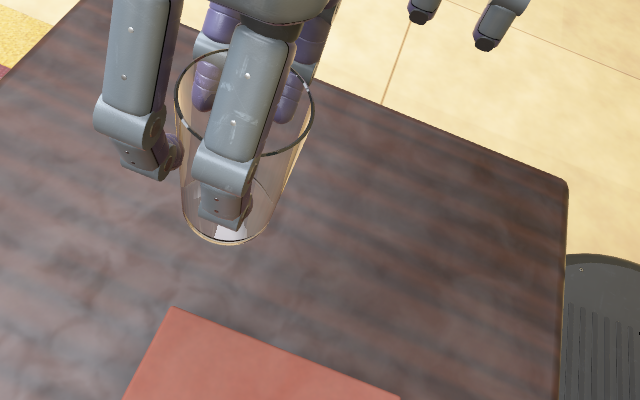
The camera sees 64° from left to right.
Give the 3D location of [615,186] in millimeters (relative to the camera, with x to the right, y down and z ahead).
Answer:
(822, -38, 1416)

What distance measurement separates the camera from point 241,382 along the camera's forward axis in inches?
13.68

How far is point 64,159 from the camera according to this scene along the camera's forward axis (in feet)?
1.404

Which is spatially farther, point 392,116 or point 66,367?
point 392,116

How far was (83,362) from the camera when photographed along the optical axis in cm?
35.3

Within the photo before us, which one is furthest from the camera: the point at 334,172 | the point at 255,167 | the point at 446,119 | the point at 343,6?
the point at 343,6

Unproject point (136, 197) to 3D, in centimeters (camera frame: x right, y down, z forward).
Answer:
(-15.3, -0.2, 42.5)

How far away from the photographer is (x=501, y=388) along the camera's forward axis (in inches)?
16.11

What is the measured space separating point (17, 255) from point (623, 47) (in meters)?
1.982

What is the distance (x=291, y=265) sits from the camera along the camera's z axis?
0.424 m

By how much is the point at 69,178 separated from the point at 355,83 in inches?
42.10

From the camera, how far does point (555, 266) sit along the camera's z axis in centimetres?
48.3

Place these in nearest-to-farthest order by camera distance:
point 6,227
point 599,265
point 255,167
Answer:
1. point 255,167
2. point 6,227
3. point 599,265

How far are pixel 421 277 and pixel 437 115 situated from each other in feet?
3.393

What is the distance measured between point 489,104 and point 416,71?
232 mm

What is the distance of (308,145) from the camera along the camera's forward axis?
0.492 meters

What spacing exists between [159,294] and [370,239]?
0.183 metres

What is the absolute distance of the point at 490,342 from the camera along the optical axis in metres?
0.428

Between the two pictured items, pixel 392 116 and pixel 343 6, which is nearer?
pixel 392 116

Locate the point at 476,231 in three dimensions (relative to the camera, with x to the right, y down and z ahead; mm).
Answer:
(148, 30, 483)

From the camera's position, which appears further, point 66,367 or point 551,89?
point 551,89

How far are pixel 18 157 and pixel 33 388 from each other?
0.620 ft

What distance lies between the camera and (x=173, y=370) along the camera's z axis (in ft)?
1.122
